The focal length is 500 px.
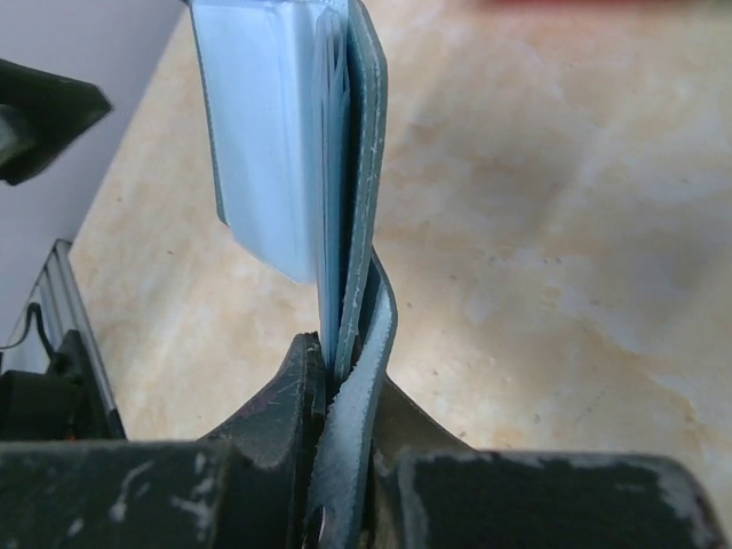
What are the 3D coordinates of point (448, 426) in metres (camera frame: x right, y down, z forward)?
(0.034, 0.063, 0.206)

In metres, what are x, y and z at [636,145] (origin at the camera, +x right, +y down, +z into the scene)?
(0.101, -0.048, 0.187)

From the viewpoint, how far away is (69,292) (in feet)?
1.889

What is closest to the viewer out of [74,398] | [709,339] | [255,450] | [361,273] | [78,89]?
[255,450]

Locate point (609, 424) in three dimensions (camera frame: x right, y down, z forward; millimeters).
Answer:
(82, 51, 167)

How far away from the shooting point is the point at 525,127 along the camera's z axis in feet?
0.726

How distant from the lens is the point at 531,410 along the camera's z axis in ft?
0.608

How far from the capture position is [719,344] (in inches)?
6.05

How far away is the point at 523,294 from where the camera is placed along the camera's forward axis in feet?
0.657

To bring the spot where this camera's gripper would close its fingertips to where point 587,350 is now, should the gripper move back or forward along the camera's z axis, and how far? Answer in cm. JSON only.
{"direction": "forward", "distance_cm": 3.0}

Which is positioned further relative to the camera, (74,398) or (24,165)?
(74,398)

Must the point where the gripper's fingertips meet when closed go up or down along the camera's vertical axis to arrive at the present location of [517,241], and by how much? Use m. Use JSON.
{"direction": "up", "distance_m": 0.035}

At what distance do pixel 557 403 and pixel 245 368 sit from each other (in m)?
0.194

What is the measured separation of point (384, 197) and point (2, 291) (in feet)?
2.094

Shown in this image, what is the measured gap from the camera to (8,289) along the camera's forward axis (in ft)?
2.150

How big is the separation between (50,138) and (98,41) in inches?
17.84

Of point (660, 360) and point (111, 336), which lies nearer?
point (660, 360)

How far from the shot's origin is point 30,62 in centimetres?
54.6

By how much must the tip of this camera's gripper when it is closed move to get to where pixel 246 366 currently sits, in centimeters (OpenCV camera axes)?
(-6.7, 3.6, 15.9)

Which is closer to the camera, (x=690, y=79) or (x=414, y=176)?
(x=690, y=79)

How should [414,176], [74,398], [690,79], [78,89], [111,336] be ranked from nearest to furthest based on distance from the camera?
[690,79] < [78,89] < [414,176] < [74,398] < [111,336]

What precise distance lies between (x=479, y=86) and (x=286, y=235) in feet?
0.435

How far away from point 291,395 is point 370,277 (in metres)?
0.030

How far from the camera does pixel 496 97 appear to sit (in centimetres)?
23.6

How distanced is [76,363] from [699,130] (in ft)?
1.700

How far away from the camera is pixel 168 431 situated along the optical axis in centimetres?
34.8

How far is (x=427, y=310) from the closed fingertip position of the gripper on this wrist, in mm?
88
